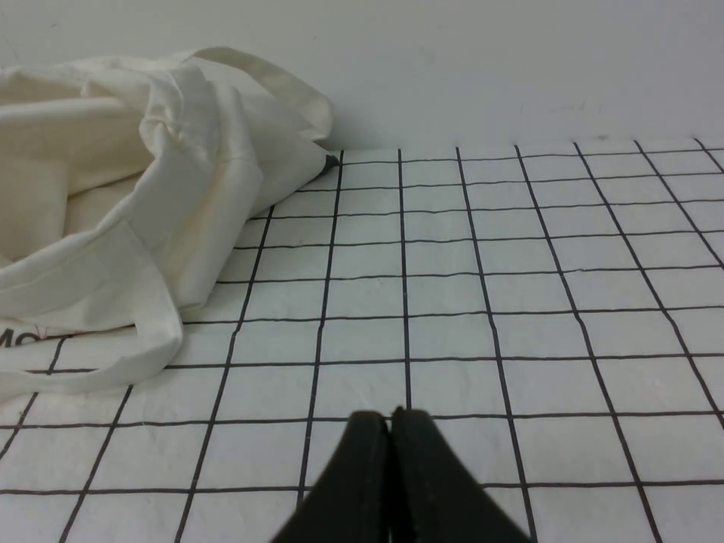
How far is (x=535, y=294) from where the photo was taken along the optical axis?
1.415 ft

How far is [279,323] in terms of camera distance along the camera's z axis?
42.1cm

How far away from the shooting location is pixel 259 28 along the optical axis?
56.1cm

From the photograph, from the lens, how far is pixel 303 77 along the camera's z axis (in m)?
0.585

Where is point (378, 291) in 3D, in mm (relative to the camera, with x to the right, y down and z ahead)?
(11, 13, 442)

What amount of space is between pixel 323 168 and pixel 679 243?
0.925 feet

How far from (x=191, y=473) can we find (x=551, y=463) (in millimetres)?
173

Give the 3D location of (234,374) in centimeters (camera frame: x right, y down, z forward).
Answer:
(-7.2, 5.8, 38.6)

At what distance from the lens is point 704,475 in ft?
1.031

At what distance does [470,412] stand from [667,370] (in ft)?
0.367

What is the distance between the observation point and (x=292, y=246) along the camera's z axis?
49.1 cm

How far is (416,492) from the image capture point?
8.7 centimetres

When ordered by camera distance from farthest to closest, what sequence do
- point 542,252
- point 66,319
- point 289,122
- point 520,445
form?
point 289,122 → point 542,252 → point 66,319 → point 520,445

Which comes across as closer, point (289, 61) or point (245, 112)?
point (245, 112)

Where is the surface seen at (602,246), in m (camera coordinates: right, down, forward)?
(0.165, -0.017, 0.470)

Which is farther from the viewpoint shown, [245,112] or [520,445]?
[245,112]

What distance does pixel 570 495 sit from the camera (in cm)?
30.9

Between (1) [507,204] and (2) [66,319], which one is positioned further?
(1) [507,204]

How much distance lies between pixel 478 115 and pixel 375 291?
9.35 inches

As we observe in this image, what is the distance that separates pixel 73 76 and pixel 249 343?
23.2 centimetres

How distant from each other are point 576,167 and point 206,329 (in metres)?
0.331

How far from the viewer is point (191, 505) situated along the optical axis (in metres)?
0.318

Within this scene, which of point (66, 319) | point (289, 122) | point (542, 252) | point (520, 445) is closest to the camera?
point (520, 445)
